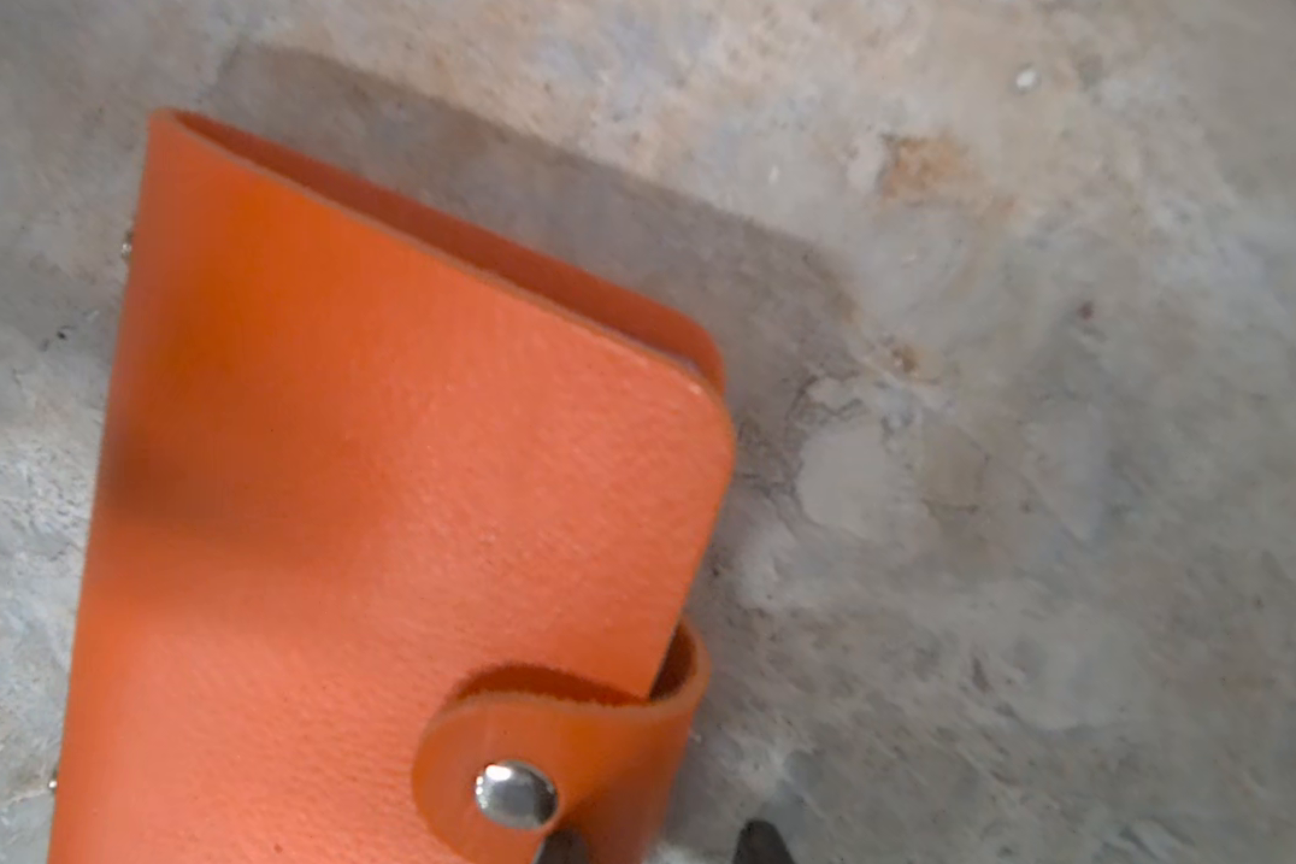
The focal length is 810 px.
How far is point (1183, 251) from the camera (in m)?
0.080
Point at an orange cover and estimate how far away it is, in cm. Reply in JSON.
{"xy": [418, 441], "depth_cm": 8.3}
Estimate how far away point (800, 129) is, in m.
0.087
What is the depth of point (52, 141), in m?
0.110
